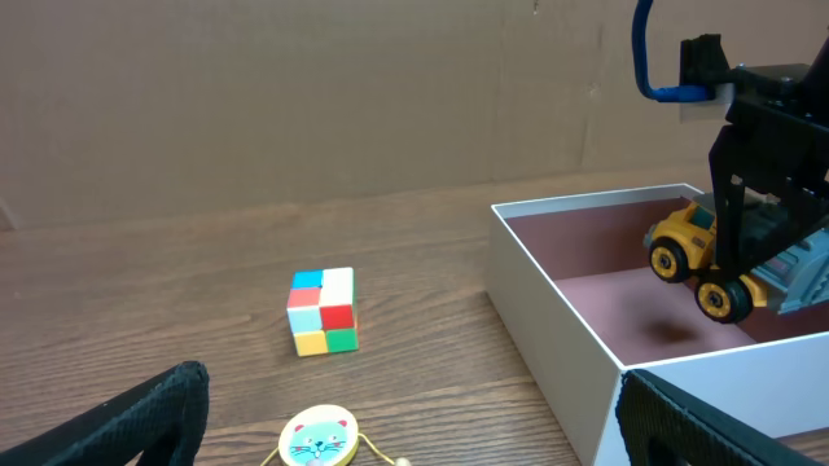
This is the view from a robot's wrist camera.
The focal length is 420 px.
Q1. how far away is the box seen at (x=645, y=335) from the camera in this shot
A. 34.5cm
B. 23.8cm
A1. A

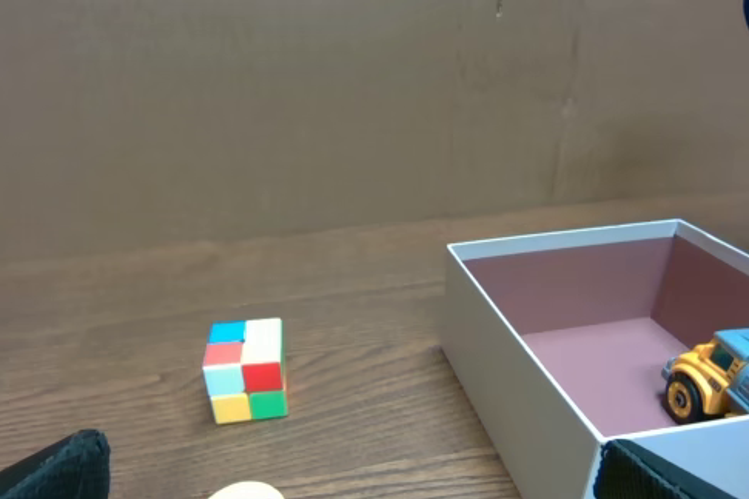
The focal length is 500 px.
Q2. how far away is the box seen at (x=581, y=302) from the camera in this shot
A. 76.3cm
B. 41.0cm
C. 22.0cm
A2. B

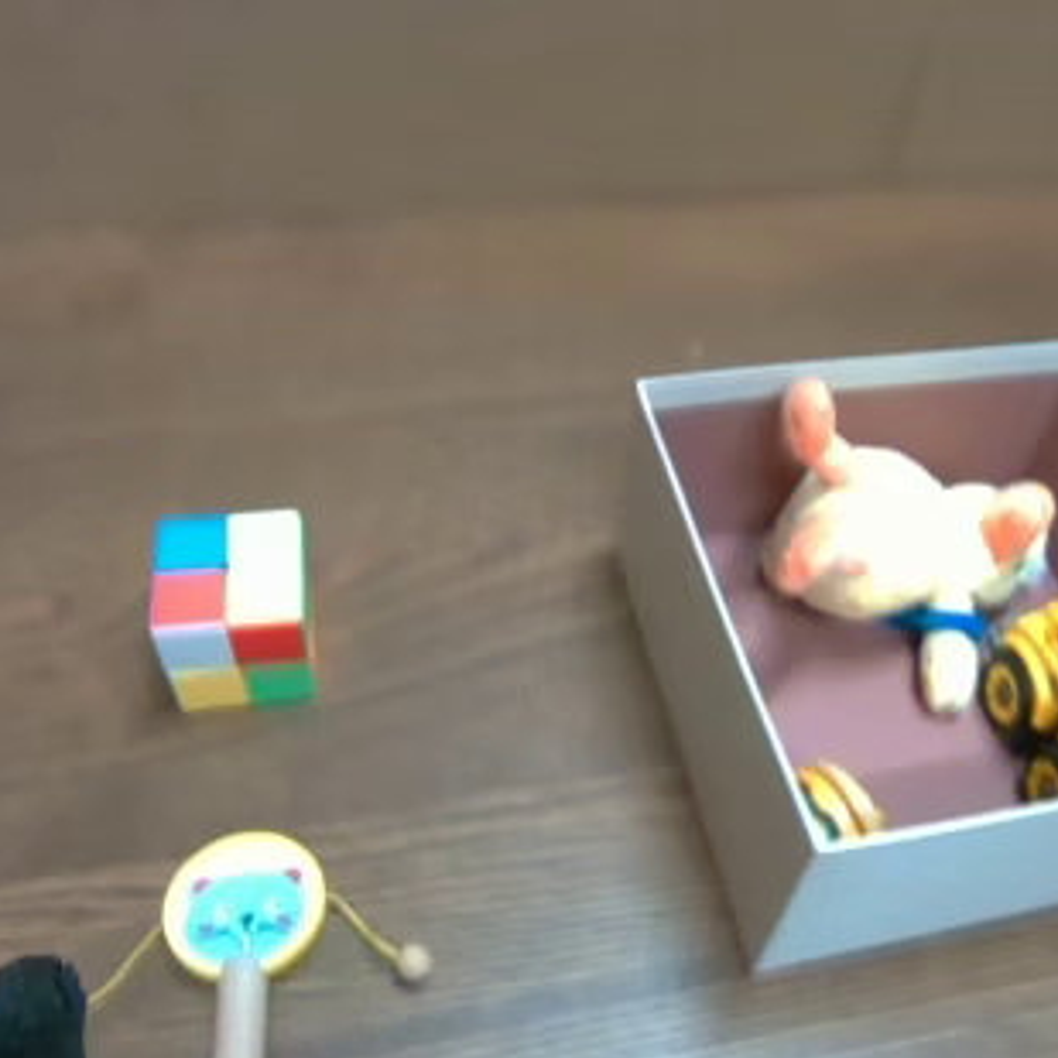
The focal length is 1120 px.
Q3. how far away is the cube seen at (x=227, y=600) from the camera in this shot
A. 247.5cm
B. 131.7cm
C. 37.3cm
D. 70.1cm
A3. C

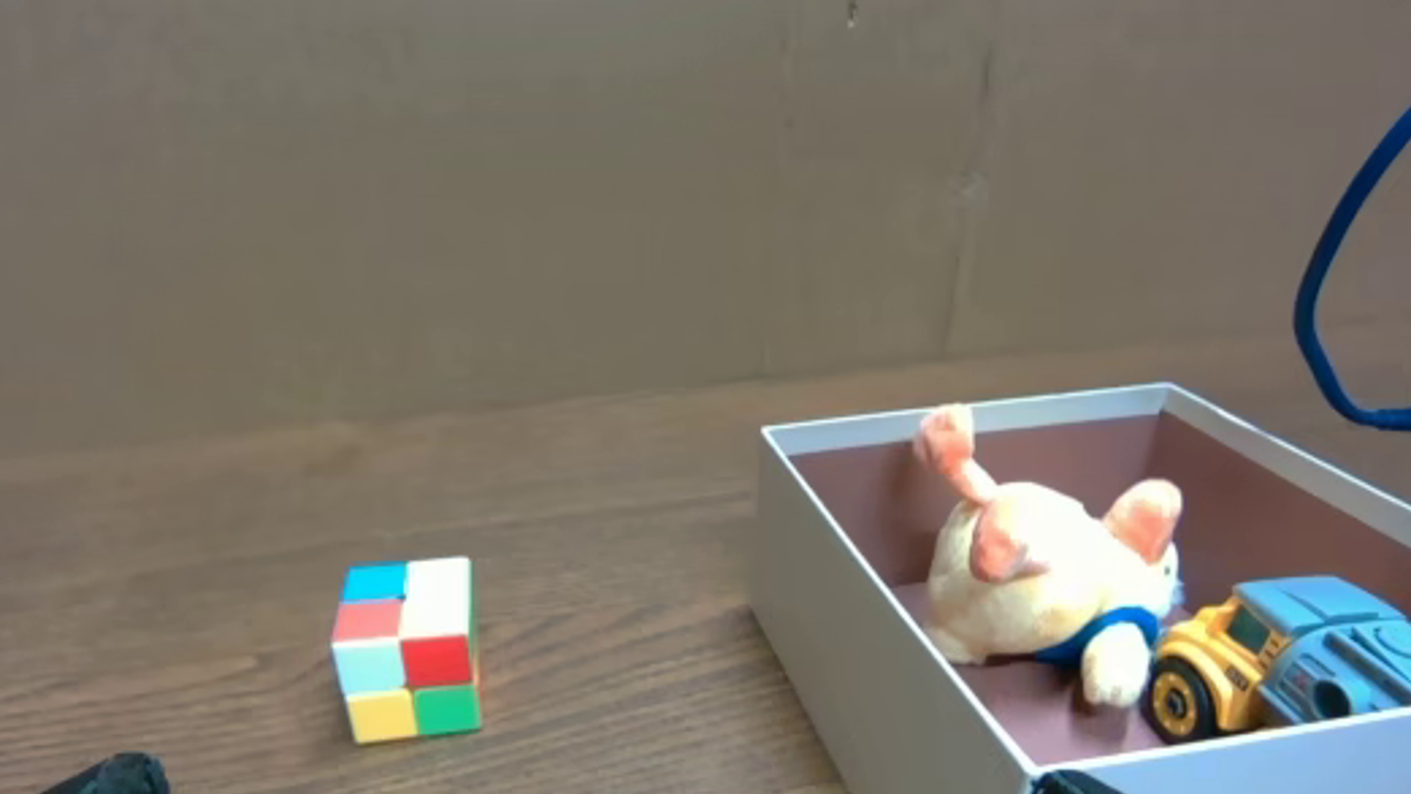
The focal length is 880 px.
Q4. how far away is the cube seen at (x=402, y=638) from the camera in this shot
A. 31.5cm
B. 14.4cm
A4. A

